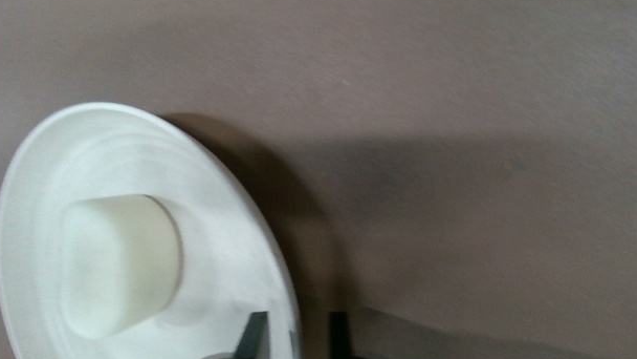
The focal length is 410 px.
- hand lateral shift for the bun: Left: 0.069 m
- hand lateral shift for the plate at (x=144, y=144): Left: 0.068 m
- the plate distance from viewpoint: 0.177 m
- the plate vertical offset from gripper line, tool frame: Up: 0.077 m
